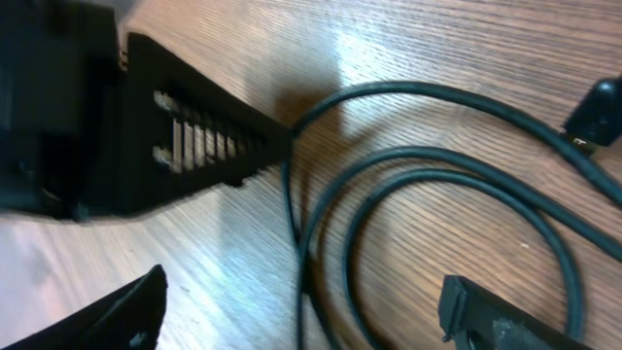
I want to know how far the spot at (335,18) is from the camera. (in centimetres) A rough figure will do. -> The depth is 18 cm.
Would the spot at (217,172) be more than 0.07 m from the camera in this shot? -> yes
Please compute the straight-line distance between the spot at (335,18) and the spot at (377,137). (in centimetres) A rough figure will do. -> Around 8 cm, point to point.
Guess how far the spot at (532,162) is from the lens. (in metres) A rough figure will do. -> It's 0.12 m away.
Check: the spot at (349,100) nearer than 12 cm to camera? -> no
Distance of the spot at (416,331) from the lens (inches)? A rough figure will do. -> Around 6 in.
